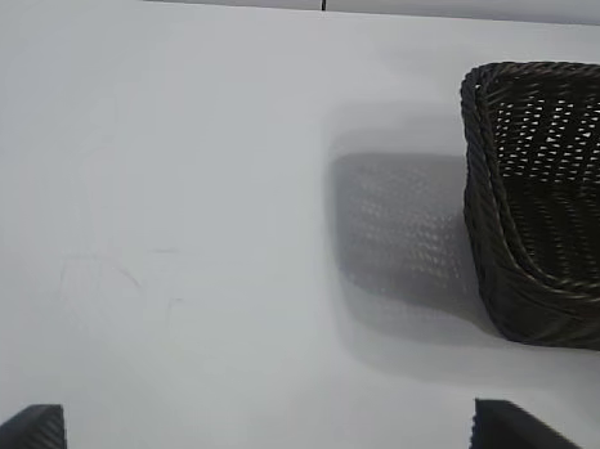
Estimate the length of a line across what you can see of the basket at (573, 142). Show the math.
Physical size ~ 19.2 cm
Edges: (569, 63), (569, 346)
Apparent size = 346 - 63 = 283 px
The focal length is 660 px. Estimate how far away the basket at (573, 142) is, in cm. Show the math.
Distance = focal length * physical size / apparent size = 660 * 19.2 / 283 = 44.8 cm
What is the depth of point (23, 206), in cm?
48.1
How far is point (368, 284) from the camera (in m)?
0.454
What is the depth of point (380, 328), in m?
0.431
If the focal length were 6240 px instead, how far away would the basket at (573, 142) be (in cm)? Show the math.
Distance = focal length * physical size / apparent size = 6240 * 19.2 / 283 = 423.3 cm
